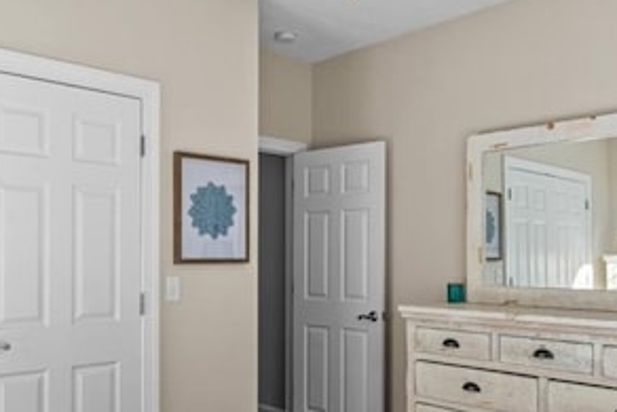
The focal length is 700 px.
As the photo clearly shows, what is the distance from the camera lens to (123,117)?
321 cm

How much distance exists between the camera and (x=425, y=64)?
4.27 metres

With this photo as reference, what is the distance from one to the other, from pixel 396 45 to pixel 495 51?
73cm

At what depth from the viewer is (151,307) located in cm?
323

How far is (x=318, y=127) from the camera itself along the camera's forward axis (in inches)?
194

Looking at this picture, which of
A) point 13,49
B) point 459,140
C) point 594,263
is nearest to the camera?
point 13,49

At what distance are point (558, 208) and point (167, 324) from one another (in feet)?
6.75

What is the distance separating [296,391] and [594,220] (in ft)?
7.88

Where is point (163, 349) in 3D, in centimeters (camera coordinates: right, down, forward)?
(-69, 69, 329)

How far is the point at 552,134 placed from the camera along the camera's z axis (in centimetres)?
362

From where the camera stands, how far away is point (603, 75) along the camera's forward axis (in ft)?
11.4

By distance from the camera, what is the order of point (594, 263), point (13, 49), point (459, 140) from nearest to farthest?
point (13, 49) < point (594, 263) < point (459, 140)

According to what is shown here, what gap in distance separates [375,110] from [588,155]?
1471 millimetres

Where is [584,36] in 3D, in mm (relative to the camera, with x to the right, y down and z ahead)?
(1378, -836, 3560)

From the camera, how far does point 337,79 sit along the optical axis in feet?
15.8

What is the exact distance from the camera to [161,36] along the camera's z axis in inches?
133

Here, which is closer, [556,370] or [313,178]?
[556,370]

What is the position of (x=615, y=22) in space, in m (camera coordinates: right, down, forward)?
(1.49, -0.88, 3.45)

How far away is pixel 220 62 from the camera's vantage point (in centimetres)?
363

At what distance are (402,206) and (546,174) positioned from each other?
954 mm

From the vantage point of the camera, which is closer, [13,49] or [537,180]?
[13,49]

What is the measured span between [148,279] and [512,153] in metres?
2.04

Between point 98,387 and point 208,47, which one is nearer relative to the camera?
point 98,387
